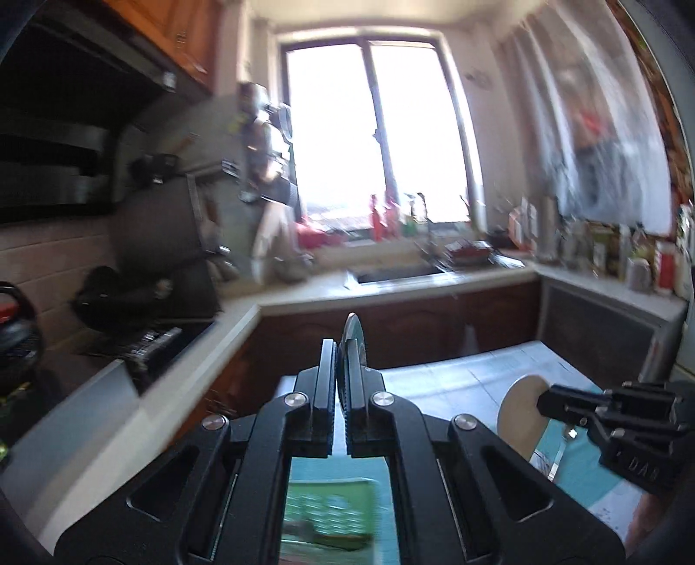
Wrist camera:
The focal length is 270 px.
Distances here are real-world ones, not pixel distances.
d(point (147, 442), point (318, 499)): 282 mm.
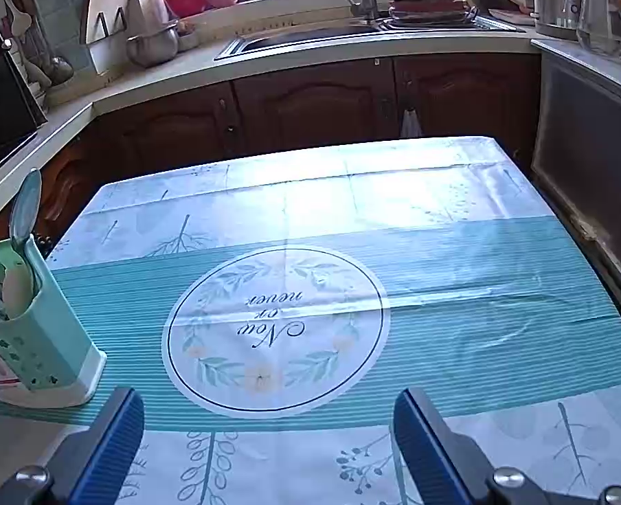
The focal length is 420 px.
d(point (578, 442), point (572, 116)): 805 mm.
